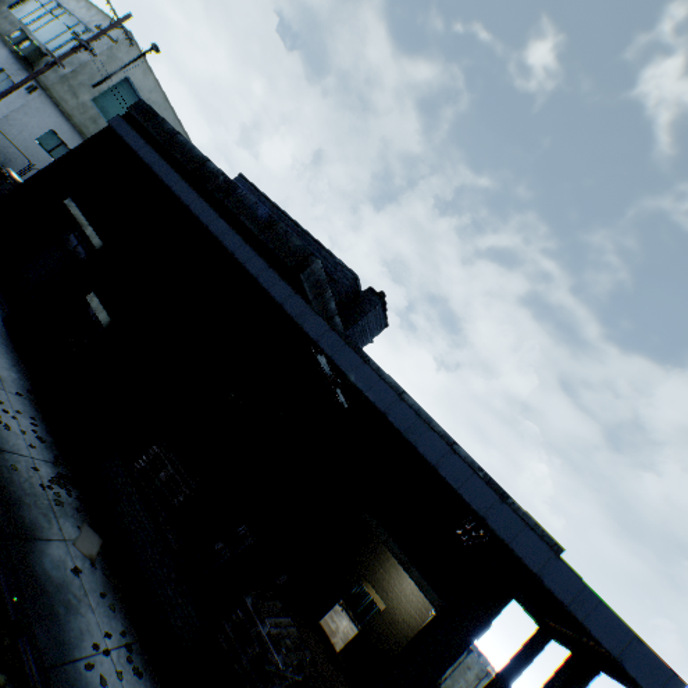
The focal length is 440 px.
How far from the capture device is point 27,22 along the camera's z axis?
23153mm

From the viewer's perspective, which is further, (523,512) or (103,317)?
(523,512)

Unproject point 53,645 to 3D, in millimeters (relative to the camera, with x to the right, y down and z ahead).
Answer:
(-3966, 4063, 6143)

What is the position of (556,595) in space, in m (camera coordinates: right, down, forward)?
(2.69, 3.17, 6.20)

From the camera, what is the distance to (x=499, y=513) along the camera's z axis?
6.65 metres

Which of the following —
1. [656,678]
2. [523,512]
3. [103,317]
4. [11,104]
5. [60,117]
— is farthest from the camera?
[60,117]

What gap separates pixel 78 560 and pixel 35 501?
1289mm

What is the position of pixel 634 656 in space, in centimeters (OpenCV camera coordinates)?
(341, 366, 588)

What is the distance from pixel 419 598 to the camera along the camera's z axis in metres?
17.7

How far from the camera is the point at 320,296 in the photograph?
11672 mm

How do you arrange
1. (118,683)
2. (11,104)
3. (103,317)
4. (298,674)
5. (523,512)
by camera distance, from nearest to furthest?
(118,683) < (298,674) < (103,317) < (523,512) < (11,104)

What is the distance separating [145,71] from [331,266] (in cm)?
1768

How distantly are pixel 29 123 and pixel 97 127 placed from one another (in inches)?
127

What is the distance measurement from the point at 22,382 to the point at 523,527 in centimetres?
1070

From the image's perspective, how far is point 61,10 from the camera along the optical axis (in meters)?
23.2

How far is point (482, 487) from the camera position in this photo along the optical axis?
6811mm

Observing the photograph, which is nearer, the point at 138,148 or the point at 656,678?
the point at 656,678

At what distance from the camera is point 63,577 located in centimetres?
714

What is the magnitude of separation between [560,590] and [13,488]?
335 inches

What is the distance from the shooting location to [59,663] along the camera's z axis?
19.8ft

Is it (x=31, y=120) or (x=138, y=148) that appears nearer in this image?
(x=138, y=148)

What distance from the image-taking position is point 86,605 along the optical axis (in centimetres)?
722

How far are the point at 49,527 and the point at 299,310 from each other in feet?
18.8
